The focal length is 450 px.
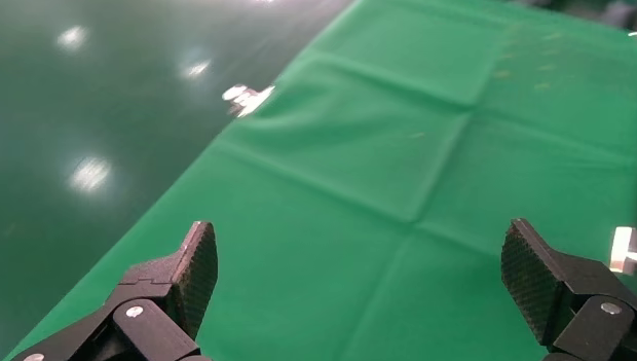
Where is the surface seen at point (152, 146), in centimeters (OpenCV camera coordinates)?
(-23.5, -4.7, 64.5)

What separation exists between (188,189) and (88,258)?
0.471 feet

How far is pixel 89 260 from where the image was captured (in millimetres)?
525

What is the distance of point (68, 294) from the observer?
19.62 inches

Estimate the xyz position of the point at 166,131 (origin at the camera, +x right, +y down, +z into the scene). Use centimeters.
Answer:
(-22.0, -7.1, 66.1)

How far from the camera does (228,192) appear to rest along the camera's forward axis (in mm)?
598

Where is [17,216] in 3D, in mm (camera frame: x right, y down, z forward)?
(-379, 46, 568)

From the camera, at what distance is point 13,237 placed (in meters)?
0.550

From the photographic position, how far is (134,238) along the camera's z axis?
0.547 m

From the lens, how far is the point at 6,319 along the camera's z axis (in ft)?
1.607

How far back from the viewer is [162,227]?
1.827ft

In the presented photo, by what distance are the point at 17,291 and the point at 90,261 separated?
83 mm

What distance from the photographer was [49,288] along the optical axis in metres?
0.503

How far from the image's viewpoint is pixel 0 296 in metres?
0.504

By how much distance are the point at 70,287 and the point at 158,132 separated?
0.820 feet
